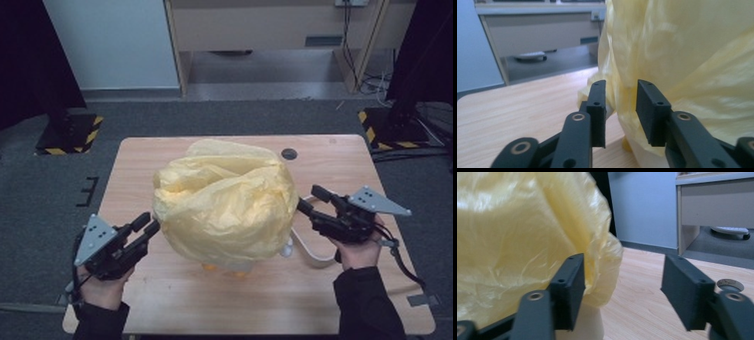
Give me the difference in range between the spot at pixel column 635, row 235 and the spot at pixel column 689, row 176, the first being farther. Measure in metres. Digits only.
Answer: 0.614
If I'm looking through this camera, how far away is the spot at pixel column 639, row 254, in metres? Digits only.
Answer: 0.574
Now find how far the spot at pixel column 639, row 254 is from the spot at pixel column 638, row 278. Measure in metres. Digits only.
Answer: 0.139
